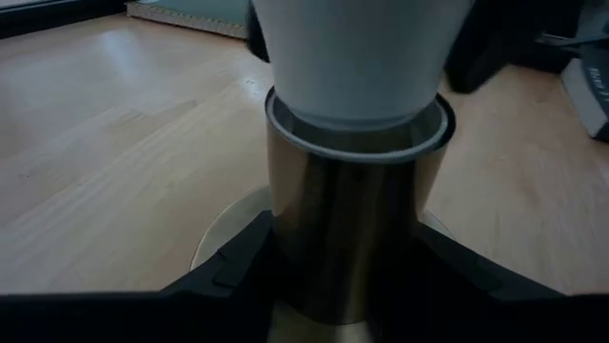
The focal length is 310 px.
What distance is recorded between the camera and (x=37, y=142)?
0.153 meters

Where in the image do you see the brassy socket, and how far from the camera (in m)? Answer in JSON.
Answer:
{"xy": [354, 229], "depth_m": 0.067}

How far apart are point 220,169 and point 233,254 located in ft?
0.273

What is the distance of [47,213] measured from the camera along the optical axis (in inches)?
4.77

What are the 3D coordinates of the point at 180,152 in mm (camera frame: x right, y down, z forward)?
(-64, -11, 156)

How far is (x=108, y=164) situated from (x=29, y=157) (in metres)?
0.038

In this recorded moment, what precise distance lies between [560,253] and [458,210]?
44 mm

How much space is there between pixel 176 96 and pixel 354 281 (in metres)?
0.170

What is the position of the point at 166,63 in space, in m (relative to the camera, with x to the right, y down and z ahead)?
(-0.107, -0.085, 0.234)

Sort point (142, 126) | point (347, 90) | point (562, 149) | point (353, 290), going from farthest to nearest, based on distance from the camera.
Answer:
point (562, 149)
point (142, 126)
point (353, 290)
point (347, 90)

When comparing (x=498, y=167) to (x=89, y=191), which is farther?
(x=498, y=167)

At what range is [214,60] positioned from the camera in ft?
0.806

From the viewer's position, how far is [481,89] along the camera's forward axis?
9.96 inches

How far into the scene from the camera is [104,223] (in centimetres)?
11.7

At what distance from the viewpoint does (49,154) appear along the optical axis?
147 millimetres

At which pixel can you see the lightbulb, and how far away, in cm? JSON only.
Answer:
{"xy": [354, 57], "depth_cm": 4.9}

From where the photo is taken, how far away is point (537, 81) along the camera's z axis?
27.5cm

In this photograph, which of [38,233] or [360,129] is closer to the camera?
[360,129]

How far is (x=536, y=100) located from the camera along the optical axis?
245 millimetres
